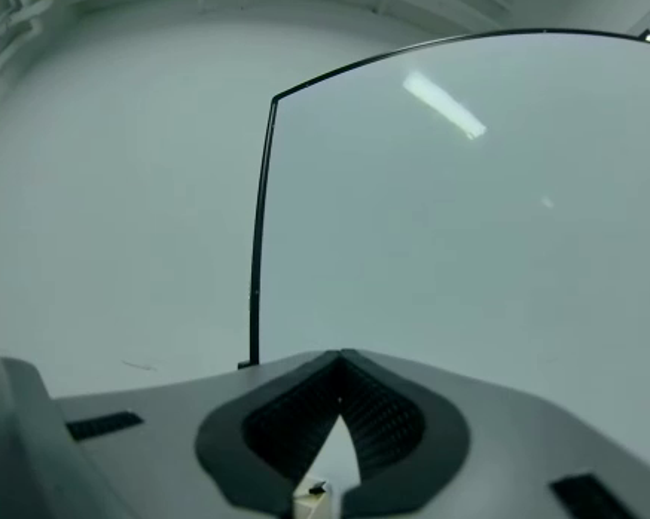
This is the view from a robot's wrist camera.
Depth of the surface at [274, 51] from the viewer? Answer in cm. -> I'd say 89.8 cm.
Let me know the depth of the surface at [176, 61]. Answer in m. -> I'd say 0.779 m.
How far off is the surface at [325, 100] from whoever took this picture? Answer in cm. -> About 38.1 cm from the camera.
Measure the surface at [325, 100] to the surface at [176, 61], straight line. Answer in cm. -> My estimate is 109.7 cm.
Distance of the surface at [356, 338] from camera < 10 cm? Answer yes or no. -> No.
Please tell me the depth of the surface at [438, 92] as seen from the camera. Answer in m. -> 0.282 m or so.
